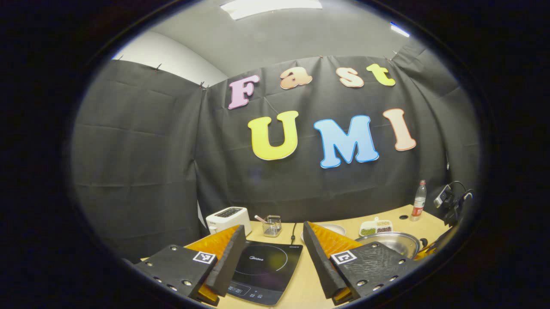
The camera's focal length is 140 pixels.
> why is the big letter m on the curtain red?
the big letter m is actually blue, not red.
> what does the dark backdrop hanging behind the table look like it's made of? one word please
fabric
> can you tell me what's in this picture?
a fisheye view past two gripper fingers shows a table with a toaster, a black cooktop, a bottle and some other kitchen items, in front of a dark curtain with colorful letters reading "fast umi".
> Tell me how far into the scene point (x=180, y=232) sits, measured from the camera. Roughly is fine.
0.65 meters or so.
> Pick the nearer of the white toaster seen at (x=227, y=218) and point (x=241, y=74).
The white toaster seen at (x=227, y=218) is the nearer one.
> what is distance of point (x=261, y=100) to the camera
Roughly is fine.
0.93 meters.
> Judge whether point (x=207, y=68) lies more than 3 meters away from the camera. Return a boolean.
false
